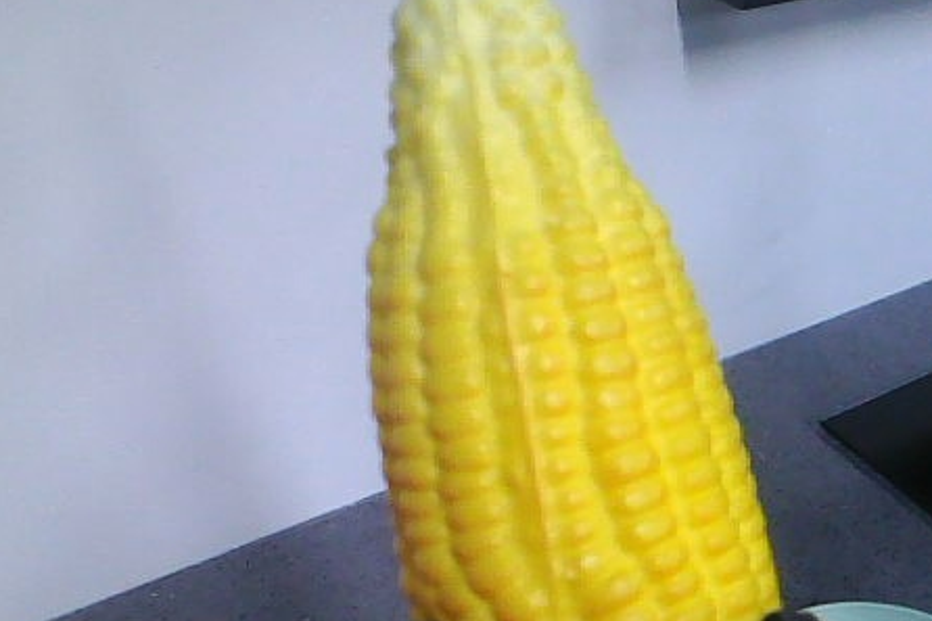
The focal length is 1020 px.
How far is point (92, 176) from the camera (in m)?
0.469
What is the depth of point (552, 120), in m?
0.110
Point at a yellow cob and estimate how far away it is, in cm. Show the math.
Location: (573, 494)
Opposite edges: (394, 503), (743, 450)
Apparent size = sqrt((743 - 394)^2 + (503 - 450)^2) = 353 px
Real size: about 4.0 cm
Depth = focal length * real size / apparent size = 1020 * 4.0 / 353 = 11.6 cm
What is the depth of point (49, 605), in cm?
58.2
